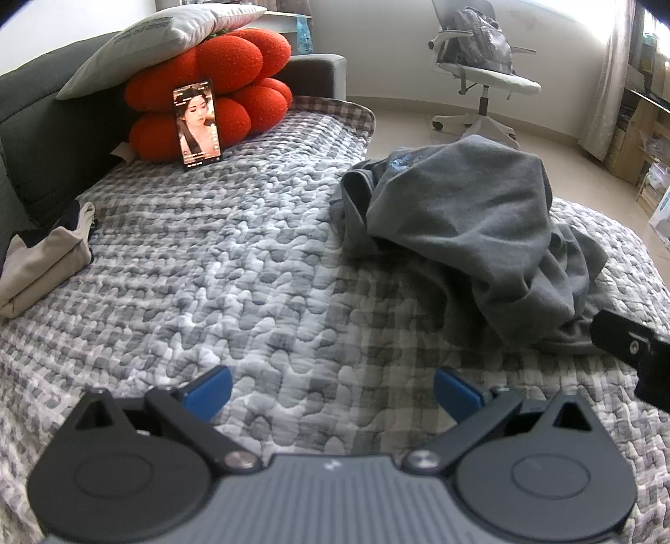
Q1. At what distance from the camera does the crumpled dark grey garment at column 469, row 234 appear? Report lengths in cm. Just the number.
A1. 16.1

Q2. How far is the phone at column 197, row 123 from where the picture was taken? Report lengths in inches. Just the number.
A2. 18.2

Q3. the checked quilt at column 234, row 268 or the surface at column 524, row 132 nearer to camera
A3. checked quilt at column 234, row 268

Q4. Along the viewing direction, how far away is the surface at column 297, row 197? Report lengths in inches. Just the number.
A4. 14.1

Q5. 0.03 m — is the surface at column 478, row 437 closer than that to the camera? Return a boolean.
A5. false

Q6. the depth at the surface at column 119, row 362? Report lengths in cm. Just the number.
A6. 23.9

